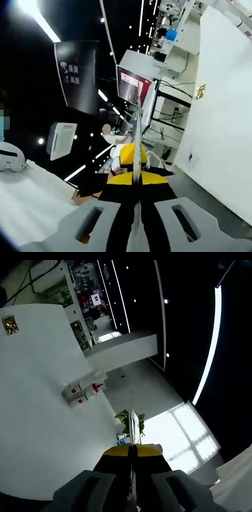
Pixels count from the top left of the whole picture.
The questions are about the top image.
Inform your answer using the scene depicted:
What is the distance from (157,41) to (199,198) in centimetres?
588.2

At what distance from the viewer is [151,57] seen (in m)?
3.93

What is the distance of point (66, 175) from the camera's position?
3460 millimetres

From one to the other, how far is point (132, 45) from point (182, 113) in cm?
454.9

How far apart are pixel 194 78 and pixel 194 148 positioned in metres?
2.44

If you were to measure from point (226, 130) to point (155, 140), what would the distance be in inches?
64.71

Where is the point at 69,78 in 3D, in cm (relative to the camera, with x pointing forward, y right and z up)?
(66.3, -40.3, 33.3)

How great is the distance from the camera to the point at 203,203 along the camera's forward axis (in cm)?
16.3

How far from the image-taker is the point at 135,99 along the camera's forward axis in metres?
0.80

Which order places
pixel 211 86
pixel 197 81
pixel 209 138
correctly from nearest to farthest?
pixel 209 138
pixel 211 86
pixel 197 81

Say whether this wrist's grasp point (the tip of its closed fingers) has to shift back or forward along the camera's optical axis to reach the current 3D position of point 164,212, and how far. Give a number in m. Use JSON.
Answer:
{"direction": "back", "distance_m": 0.079}

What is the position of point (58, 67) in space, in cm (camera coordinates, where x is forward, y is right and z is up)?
(60.0, -49.0, 40.5)

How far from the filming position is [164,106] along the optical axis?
85.94 inches

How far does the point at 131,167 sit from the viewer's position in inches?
7.60

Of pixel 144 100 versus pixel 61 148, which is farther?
pixel 61 148

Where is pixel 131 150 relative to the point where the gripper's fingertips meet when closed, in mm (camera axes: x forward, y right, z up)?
(49, -14, 13)

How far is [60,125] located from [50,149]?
603 mm

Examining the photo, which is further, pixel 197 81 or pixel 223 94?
pixel 197 81

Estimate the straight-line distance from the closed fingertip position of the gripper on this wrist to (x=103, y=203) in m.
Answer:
0.08

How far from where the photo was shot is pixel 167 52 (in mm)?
2610

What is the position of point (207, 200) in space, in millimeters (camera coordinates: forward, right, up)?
(159, 179, -176)

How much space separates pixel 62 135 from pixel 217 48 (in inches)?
115.50

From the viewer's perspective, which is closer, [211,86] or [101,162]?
[211,86]

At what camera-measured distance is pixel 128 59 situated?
4196 millimetres

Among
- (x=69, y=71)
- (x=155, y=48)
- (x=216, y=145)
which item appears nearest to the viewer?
(x=216, y=145)

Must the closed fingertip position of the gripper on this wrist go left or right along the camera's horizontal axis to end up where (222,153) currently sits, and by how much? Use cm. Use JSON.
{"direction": "right", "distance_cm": 19.8}

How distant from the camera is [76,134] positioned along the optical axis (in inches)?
140.64
